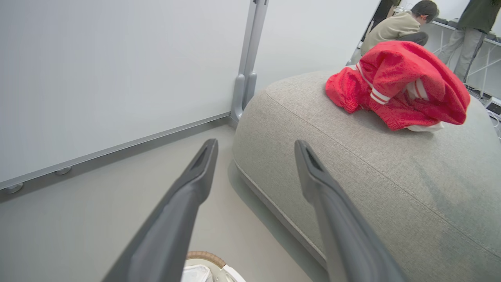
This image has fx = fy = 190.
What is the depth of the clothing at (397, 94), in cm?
29.2
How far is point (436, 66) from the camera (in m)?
0.28
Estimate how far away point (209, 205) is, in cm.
53.2
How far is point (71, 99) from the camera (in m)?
0.39
